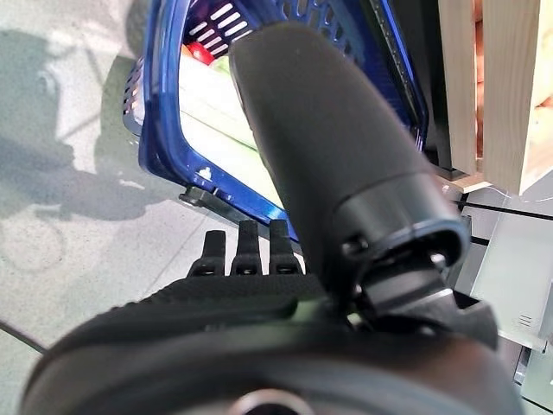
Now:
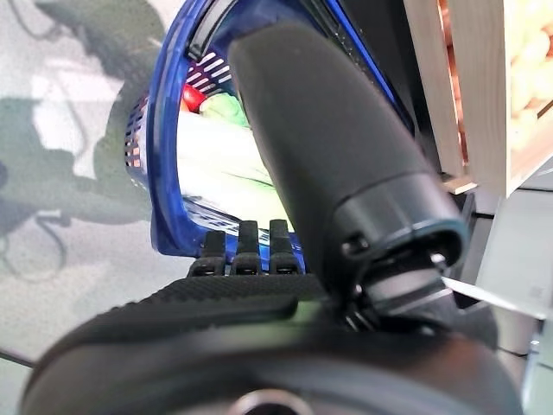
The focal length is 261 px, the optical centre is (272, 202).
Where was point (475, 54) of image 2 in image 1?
[505, 30]
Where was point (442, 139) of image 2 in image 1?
[457, 131]
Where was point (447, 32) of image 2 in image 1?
[477, 5]
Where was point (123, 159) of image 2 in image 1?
[122, 111]
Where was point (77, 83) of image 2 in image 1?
[83, 24]
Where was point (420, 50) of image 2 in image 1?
[446, 27]
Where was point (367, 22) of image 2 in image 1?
out of view
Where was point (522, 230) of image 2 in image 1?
[516, 255]
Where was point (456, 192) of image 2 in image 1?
[465, 191]
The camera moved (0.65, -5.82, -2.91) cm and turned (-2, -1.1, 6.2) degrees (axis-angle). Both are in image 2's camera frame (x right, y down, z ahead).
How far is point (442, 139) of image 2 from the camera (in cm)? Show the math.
Same point in image 1: (457, 131)
Lens distortion: small
With the camera's turn undone = (457, 131) rotated by (2, 1.1, -6.2) degrees = (457, 100)
Disparity in y = 100 - 139 = -39 px
Pixels from centre = 100 - 202 = -102 px
Depth = (focal length * move down - pixels from centre * move ahead) / disparity = (261 * (-5.82) - (-102) * (-2.91)) / (-39) = (-1519.02 - 296.82) / (-39) = -1815.84 / (-39) = 46.6 cm
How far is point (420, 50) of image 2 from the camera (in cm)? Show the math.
Same point in image 1: (446, 27)
Lens distortion: small
With the camera's turn undone = (446, 27) rotated by (2, 1.1, -6.2) degrees = (437, -8)
Disparity in y = -8 - 50 = -58 px
Pixels from centre = -8 - 202 = -210 px
Depth = (focal length * move down - pixels from centre * move ahead) / disparity = (261 * (-5.82) - (-210) * (-2.91)) / (-58) = (-1519.02 - 611.1) / (-58) = -2130.12 / (-58) = 36.7 cm
